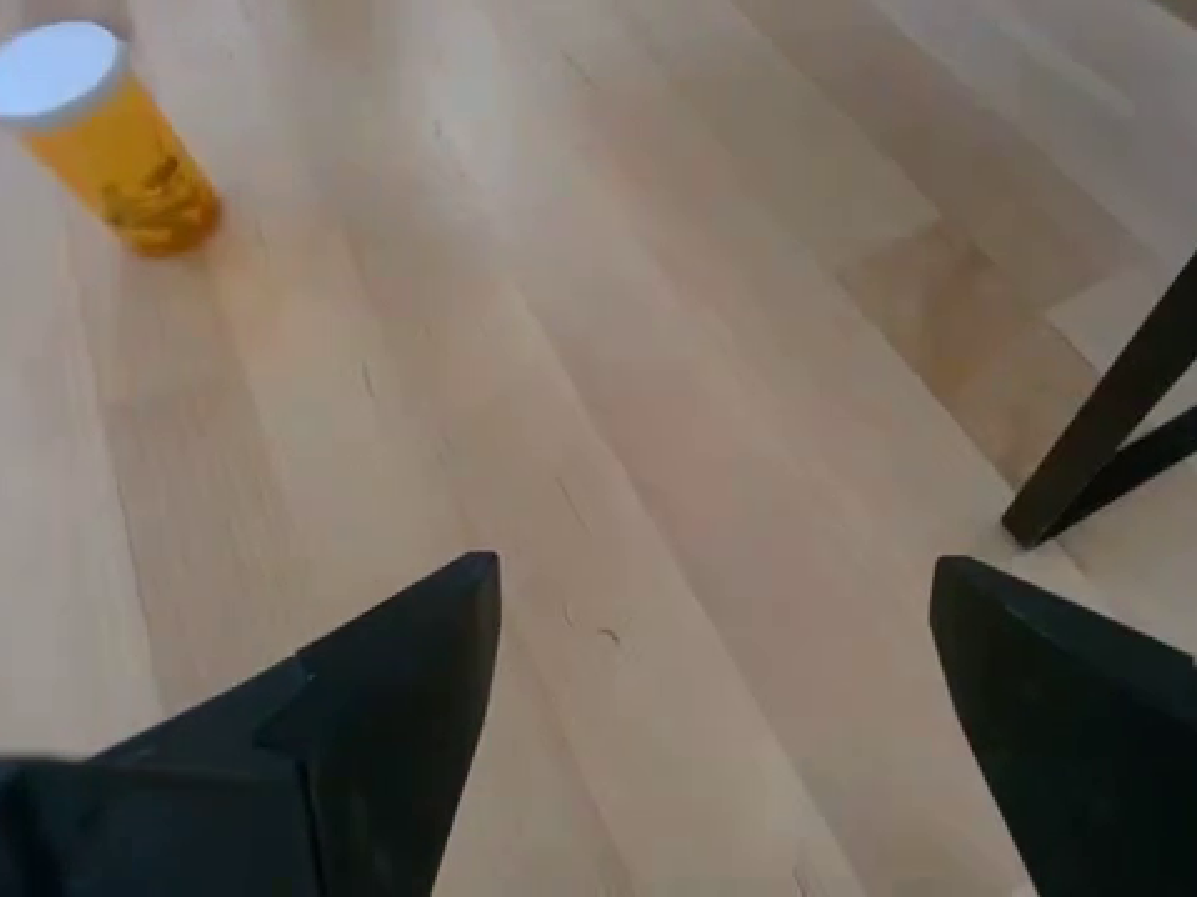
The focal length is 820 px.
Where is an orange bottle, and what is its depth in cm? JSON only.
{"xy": [61, 93], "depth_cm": 23.9}
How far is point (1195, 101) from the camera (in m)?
0.291
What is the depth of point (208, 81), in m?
0.343
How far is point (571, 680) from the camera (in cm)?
21.1
